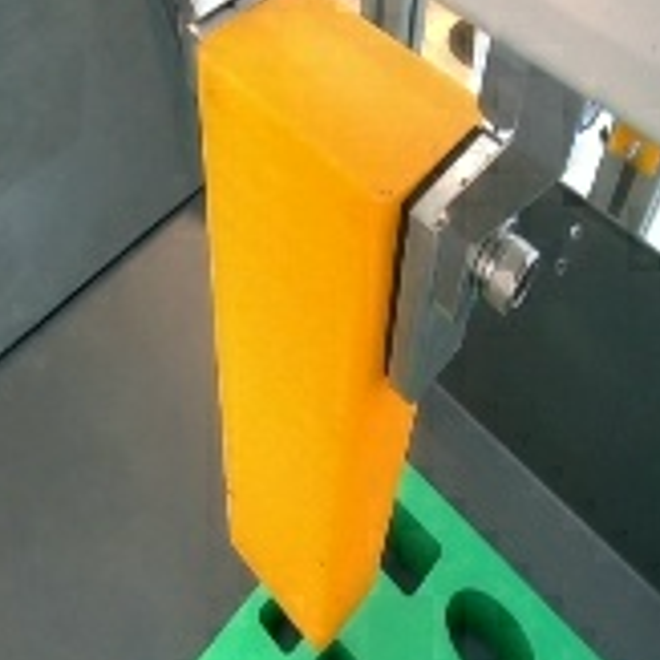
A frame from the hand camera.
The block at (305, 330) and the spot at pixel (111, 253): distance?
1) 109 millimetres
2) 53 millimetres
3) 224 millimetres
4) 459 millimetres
4) 459 millimetres
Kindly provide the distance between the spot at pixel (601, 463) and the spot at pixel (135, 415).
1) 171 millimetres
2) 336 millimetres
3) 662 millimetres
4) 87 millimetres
2) 336 millimetres
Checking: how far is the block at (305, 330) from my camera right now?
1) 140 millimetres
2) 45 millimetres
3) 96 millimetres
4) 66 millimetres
1) 140 millimetres
